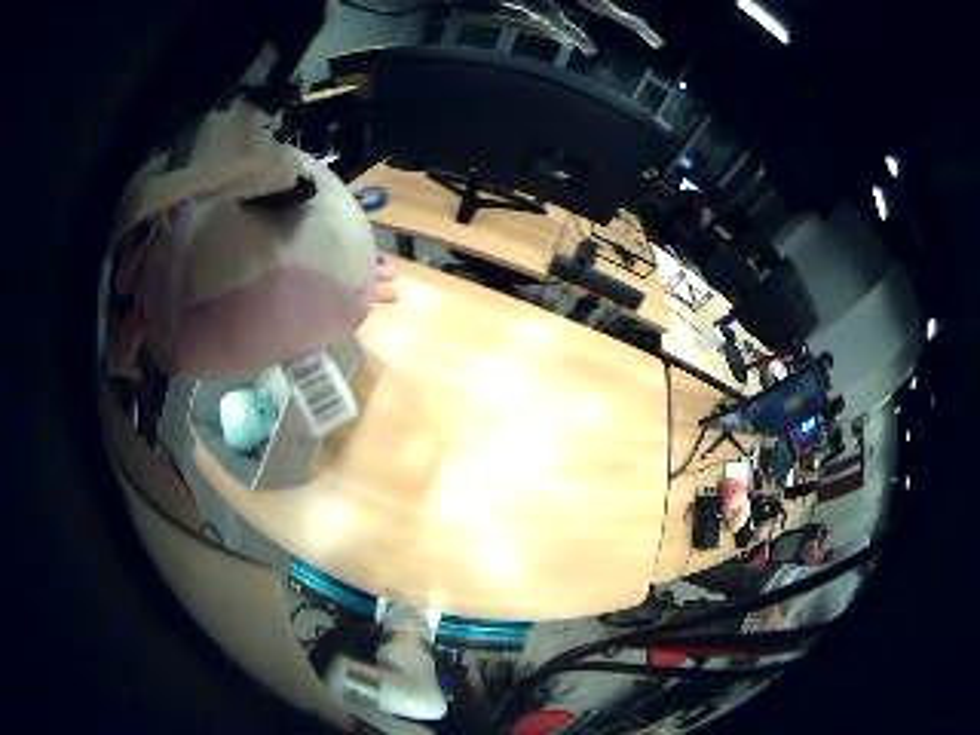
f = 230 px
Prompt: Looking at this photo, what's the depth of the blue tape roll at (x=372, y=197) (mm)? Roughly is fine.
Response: 557 millimeters.

